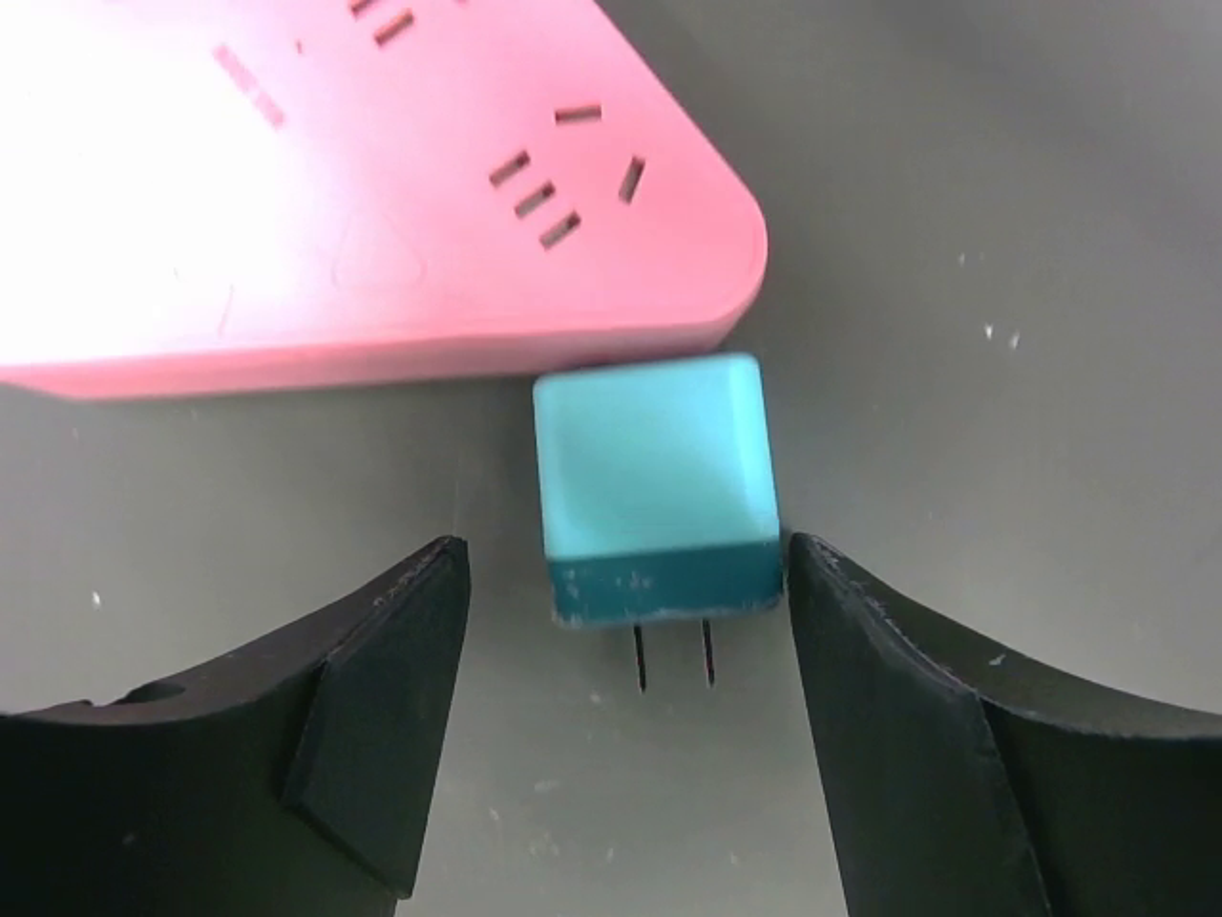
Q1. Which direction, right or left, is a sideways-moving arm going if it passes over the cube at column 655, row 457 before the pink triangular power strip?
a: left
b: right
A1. a

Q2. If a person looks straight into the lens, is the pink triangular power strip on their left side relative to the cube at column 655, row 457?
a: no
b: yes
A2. a

